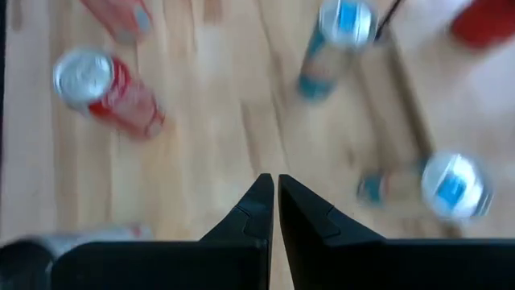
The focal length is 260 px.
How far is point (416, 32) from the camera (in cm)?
32.2
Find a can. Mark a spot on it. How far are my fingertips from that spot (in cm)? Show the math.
Where the fingertips would meet: at (280, 187), depth ≈ 10.9 cm
Can: at (99, 89), depth ≈ 22.7 cm
Ahead = object depth - fingertip depth = 22.7 - 10.9 = 11.8 cm
Right of the fingertips ≈ -14.7 cm
Down from the fingertips ≈ -6.5 cm
Total distance = sqrt(ahead^2 + right^2 + down^2) = sqrt(11.8^2 + (-14.7)^2 + (-6.5)^2) = 19.9 cm
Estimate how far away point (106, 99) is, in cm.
23.1
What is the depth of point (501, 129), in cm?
29.2
